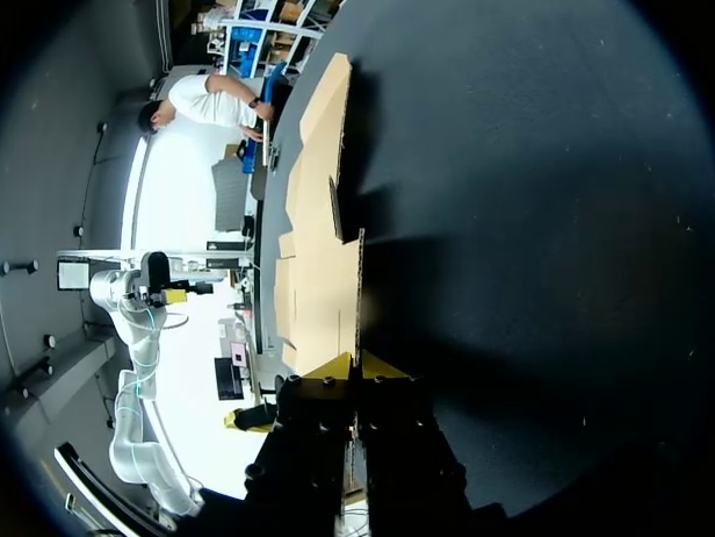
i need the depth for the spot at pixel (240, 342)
Depth: 3.0 m.
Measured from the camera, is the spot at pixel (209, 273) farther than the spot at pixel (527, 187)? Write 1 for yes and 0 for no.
1
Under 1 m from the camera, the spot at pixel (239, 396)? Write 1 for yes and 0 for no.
0
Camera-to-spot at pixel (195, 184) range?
Maybe 2.7 m.
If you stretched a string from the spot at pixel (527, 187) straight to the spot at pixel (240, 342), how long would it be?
I'd say 3.5 m.
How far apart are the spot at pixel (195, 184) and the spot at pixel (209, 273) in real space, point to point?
About 2.0 m apart.
